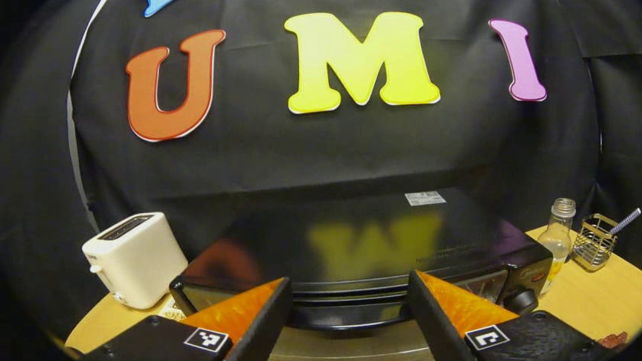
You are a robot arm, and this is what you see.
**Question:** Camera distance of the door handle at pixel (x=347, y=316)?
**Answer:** Maybe 128 mm.

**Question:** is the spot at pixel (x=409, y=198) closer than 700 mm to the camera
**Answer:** yes

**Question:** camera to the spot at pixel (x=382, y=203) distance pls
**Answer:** It's roughly 284 mm from the lens.

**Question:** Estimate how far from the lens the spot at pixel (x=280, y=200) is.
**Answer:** About 482 mm.

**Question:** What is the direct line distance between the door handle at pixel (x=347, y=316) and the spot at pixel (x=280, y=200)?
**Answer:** They're about 370 mm apart.

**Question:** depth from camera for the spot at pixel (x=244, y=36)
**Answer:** That's 450 mm.

